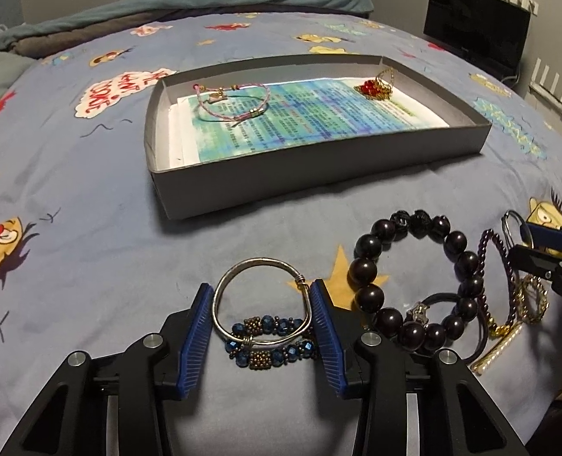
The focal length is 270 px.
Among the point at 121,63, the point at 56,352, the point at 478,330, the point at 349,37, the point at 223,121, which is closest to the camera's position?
the point at 56,352

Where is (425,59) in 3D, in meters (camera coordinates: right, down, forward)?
(0.360, -0.405, 0.486)

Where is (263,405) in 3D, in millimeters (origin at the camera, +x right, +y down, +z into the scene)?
(-6, 75, 94)

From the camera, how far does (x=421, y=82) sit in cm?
25.9

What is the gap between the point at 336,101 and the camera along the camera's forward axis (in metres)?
0.26

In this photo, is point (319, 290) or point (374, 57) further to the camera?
point (374, 57)

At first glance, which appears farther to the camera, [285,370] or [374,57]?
[374,57]

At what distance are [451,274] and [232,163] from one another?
0.14 metres

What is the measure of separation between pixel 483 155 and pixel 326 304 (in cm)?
24.7

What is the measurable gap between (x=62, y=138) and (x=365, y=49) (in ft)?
1.85

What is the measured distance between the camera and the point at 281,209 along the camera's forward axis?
15.5 centimetres

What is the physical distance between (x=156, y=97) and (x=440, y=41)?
1819 millimetres

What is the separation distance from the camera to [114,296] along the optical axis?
11.1 centimetres

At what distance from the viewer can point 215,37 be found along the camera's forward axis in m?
0.48

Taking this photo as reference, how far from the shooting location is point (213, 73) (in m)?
0.25

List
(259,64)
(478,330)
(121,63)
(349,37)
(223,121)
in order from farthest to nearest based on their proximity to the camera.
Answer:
(349,37), (121,63), (259,64), (223,121), (478,330)

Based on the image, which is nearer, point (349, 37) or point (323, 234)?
point (323, 234)

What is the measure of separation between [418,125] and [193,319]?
0.875 ft

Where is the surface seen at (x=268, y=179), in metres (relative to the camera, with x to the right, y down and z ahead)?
(-0.007, -0.027, 0.146)

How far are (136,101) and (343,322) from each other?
0.32m

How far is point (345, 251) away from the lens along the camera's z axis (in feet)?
0.46

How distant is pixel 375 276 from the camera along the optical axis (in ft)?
0.42

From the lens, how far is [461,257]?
0.442 feet
